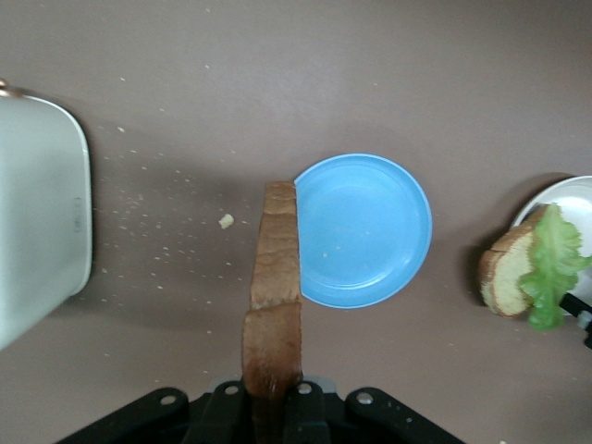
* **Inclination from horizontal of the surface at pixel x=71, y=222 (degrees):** 89
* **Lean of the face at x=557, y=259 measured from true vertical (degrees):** 86
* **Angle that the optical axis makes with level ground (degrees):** 75
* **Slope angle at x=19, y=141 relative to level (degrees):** 89
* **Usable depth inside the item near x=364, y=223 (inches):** 0.6
